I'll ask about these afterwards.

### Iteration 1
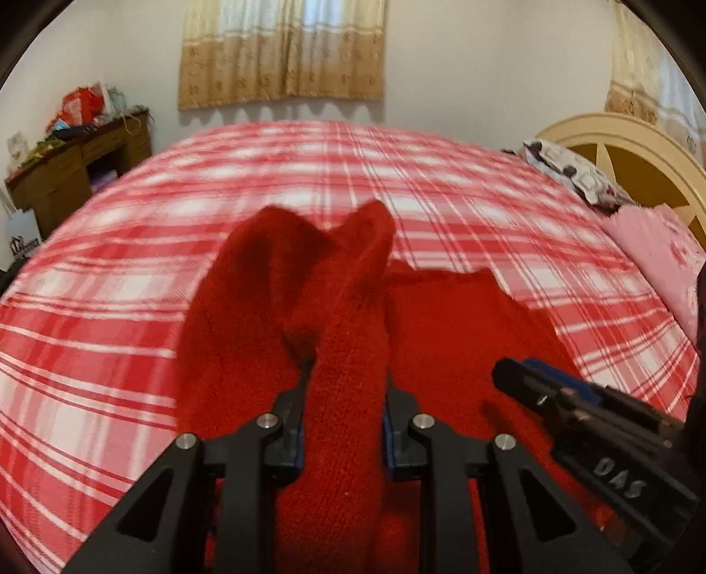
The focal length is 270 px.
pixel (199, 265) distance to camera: 24.5 centimetres
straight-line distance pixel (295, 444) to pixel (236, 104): 212.5 centimetres
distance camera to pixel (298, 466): 6.2 centimetres

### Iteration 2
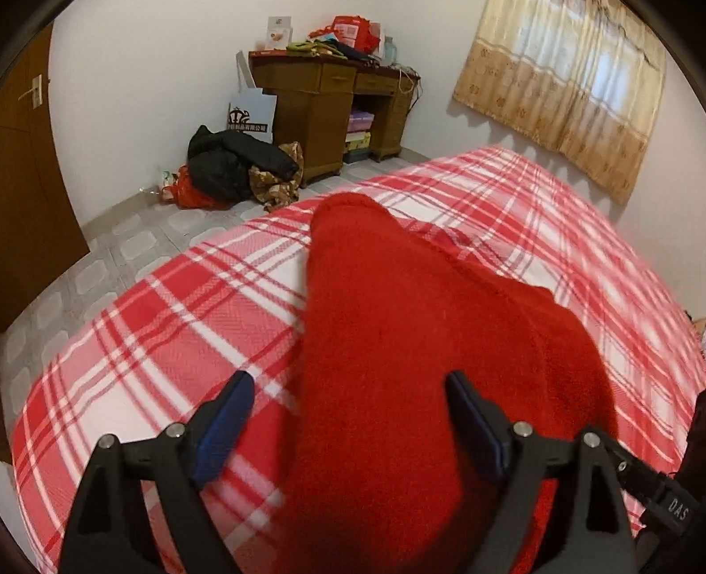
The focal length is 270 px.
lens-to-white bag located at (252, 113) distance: 122.9 centimetres
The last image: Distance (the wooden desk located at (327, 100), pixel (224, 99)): 61.6 centimetres
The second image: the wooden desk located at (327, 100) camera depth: 115.4 centimetres
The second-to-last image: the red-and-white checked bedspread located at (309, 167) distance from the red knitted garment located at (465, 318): 41.2 centimetres
